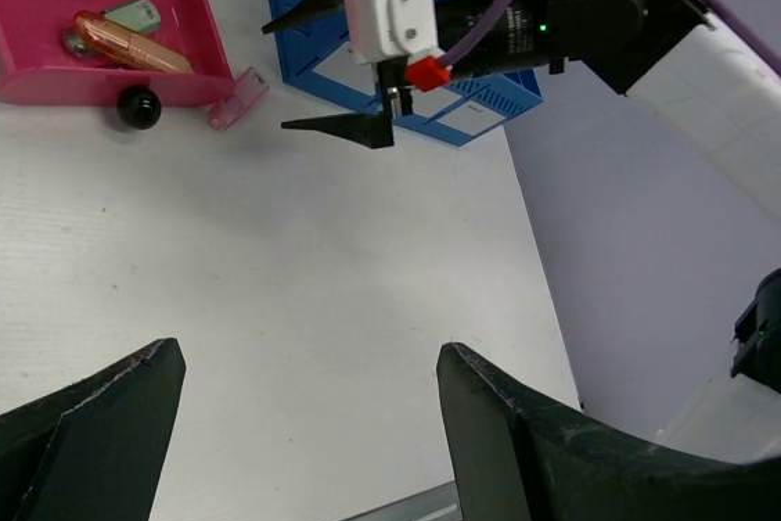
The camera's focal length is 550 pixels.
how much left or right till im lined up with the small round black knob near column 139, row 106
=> left by 128mm
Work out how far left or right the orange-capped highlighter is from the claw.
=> left by 149mm
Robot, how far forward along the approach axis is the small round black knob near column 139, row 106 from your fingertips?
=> 256mm
